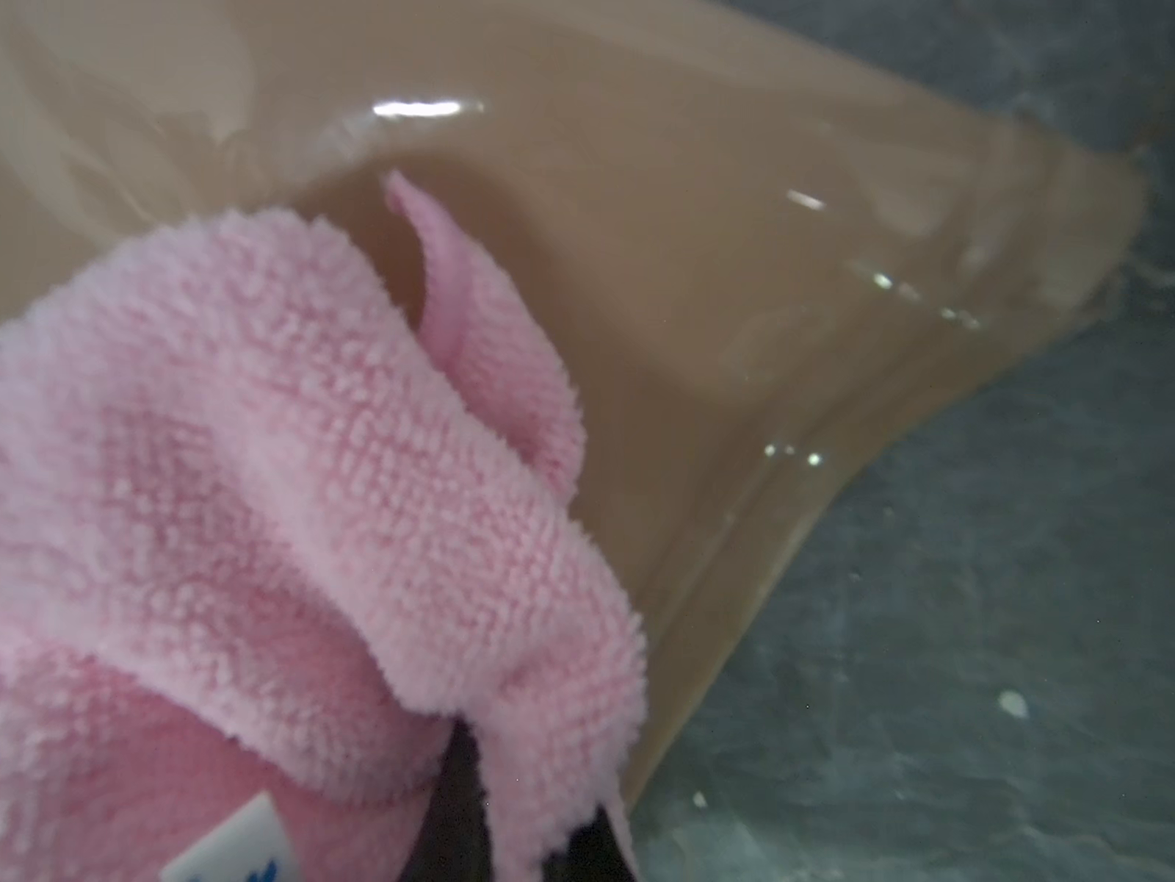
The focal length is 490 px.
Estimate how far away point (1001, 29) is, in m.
0.08
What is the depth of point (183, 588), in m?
0.06
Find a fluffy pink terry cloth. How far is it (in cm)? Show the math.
Pixel: (253, 556)
Edges: (278, 210), (278, 808)
Span in the image = 808 − 210 = 598 px
Actual span ≈ 7.6 cm
Depth = focal length × actual span ÷ span in the image = 490 × 7.6 ÷ 598 = 6.2 cm
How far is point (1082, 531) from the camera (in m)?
0.08
